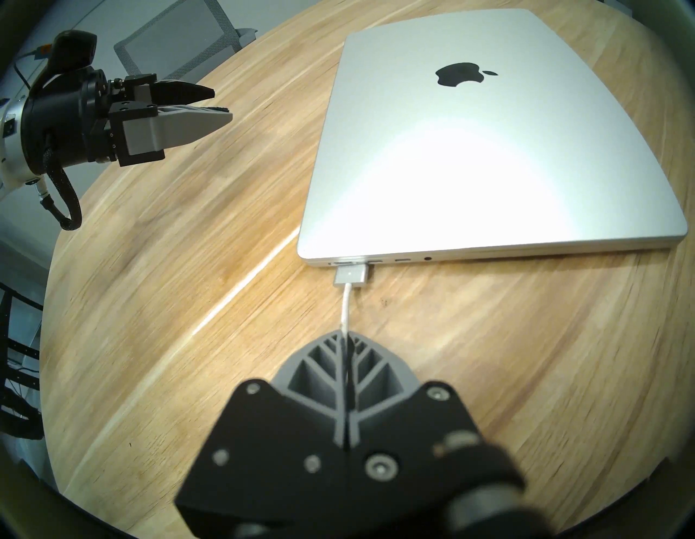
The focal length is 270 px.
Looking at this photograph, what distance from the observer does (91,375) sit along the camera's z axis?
191mm

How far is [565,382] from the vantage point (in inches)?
3.81

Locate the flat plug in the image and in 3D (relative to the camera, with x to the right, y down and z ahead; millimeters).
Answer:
(351,273), at (4, 5, 145)

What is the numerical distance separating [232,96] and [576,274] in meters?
0.437

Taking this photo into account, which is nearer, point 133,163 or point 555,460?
point 555,460

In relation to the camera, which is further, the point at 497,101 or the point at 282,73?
the point at 282,73

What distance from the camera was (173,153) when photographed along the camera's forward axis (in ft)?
1.072

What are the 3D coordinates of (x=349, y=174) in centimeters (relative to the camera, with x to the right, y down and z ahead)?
(0.4, -5.8, 16.9)

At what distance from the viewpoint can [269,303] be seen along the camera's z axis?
164 mm

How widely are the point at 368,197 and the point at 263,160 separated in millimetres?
136

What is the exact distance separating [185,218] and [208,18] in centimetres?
119.6

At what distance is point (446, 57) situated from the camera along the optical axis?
0.200m

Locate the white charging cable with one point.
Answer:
(344, 308)

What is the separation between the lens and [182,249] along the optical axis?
0.220 meters

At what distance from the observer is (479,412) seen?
0.340ft

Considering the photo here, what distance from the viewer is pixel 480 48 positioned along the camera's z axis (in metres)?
0.194

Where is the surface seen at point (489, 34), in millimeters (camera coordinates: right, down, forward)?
(137, -216, 202)

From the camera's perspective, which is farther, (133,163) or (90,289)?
(90,289)

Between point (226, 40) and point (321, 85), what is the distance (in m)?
1.046

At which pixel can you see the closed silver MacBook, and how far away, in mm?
[470,150], 147 mm
